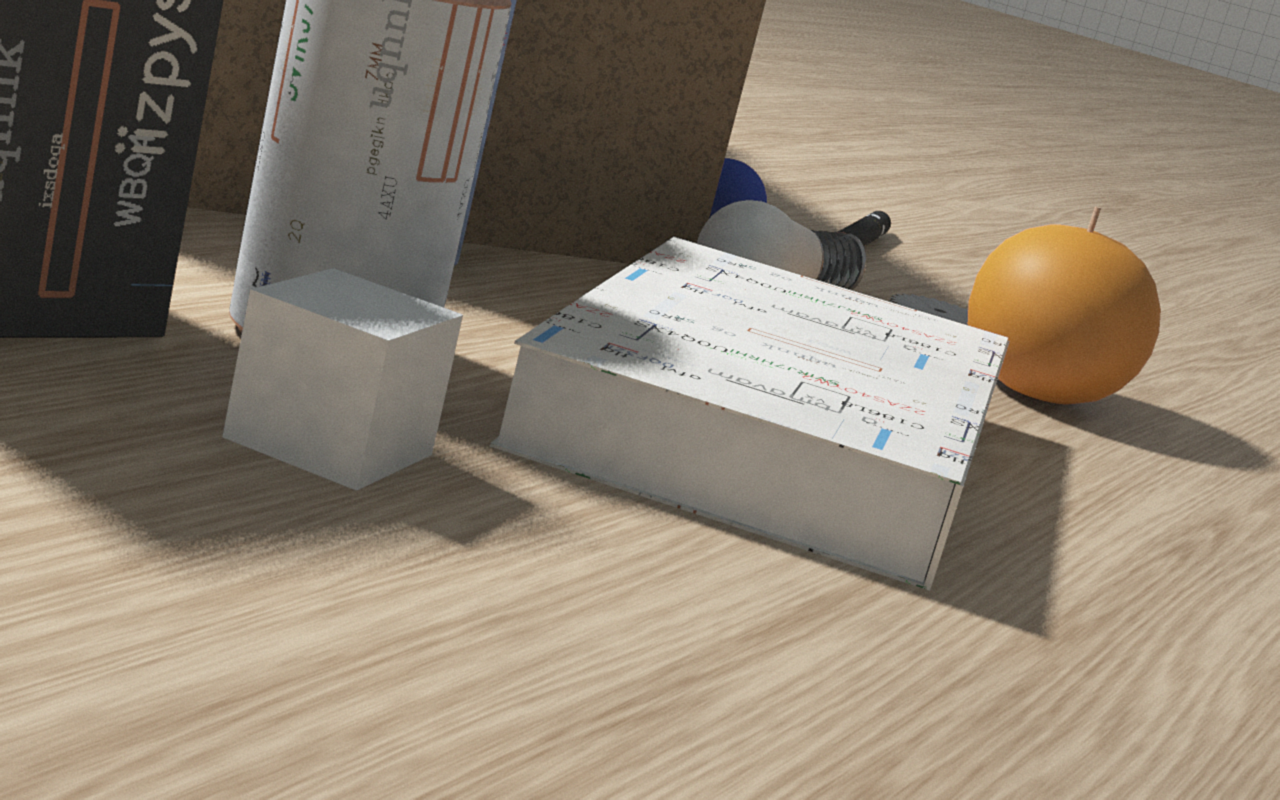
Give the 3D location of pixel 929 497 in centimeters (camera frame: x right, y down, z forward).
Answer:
(8.0, 2.7, 51.5)

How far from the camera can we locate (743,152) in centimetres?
115.1

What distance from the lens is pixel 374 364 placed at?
47.7 cm

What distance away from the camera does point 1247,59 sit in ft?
9.98

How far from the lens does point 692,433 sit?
528 mm

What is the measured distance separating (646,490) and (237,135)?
0.26 m

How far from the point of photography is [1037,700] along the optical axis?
18.34 inches

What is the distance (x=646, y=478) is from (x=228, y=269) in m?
0.20

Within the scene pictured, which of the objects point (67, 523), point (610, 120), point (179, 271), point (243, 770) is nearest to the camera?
point (243, 770)

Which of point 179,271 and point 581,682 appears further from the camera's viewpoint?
point 179,271

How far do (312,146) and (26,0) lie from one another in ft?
0.30

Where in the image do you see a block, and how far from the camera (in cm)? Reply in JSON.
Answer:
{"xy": [341, 376], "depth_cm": 48.1}

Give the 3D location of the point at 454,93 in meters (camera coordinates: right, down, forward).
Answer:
(-0.055, -0.091, 0.551)

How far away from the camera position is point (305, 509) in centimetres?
46.7

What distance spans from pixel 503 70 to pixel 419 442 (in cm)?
27.0

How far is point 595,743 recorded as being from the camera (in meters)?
0.39

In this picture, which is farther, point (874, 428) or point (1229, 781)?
point (874, 428)

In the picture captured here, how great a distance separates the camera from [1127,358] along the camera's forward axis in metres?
0.72
